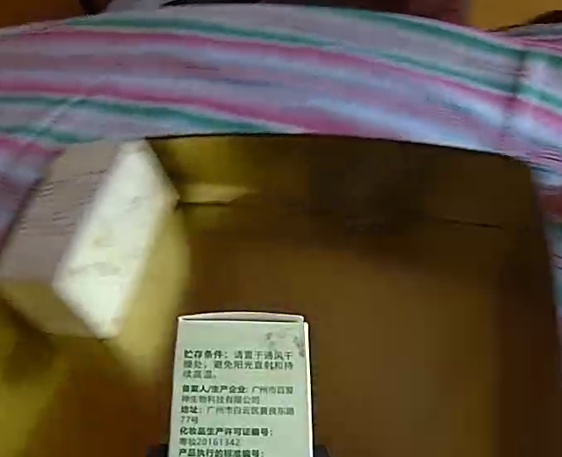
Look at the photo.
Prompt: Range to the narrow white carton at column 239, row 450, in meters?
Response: about 0.097 meters

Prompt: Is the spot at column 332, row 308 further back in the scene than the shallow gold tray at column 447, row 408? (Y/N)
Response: Y

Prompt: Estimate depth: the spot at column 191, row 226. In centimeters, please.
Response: about 30.2 centimeters

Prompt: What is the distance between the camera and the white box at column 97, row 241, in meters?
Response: about 0.241 meters

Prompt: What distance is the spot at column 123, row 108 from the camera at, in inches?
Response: about 16.2 inches

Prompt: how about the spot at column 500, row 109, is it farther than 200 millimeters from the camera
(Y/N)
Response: Y

